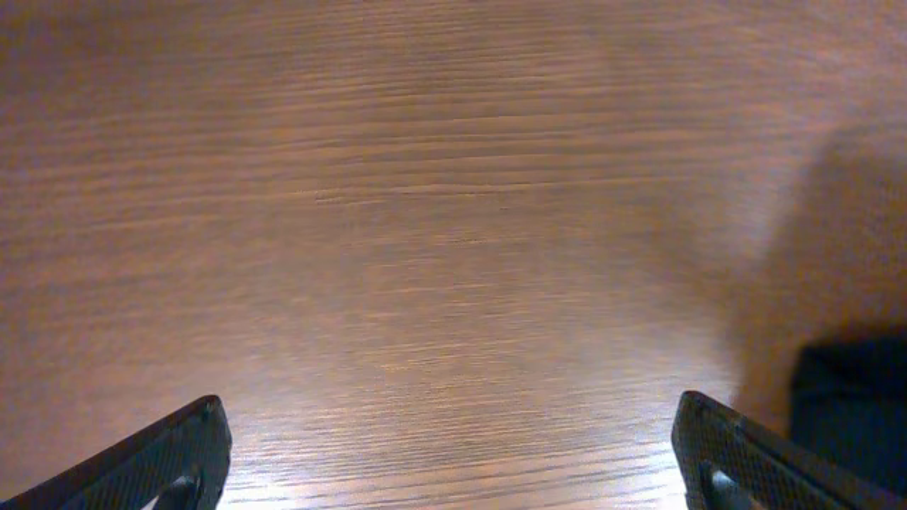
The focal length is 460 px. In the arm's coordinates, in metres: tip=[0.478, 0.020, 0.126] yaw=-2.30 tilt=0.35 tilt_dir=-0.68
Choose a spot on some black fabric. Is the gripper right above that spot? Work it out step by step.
Black fabric: pixel (848, 404)
Spot straight below the gripper: (457, 295)
Gap right in the picture ≈ 0.202 m
Gap up in the picture ≈ -0.055 m
Picture right, in the arm's axes = (cos(yaw), sin(yaw)) = (cos(-2.30), sin(-2.30)) = (-0.666, -0.746)
Picture up, in the arm's axes = (-sin(yaw), cos(yaw)) = (0.746, -0.666)
Move = gap right × picture right + gap up × picture up = 0.202 × (-0.666, -0.746) + (-0.055) × (0.746, -0.666) = (-0.176, -0.114) m
Target = tip + move = (0.478, 0.020) + (-0.176, -0.114) = (0.302, -0.094) m
Length of the move = √((-0.176)² + (-0.114)²) = 0.210 m
Lined up (within 0.02 m)? 0.210 ≥ 0.02, so no
